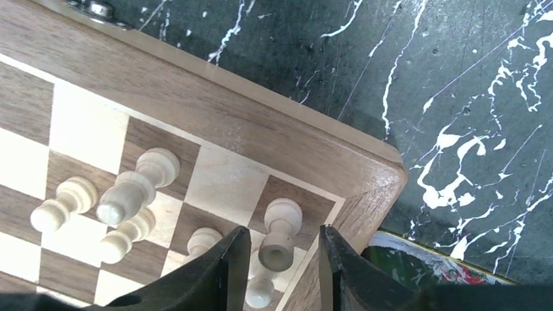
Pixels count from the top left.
<question>Should the end effector go left or right so it's aligned with the board near (62, 101)?
(A) left
(B) right</question>
<answer>A</answer>
<question>In the approach direction, what's the distance between the fingertips and the board near (62, 101)?
(A) 3.9 centimeters
(B) 7.8 centimeters
(C) 15.5 centimeters</question>
<answer>A</answer>
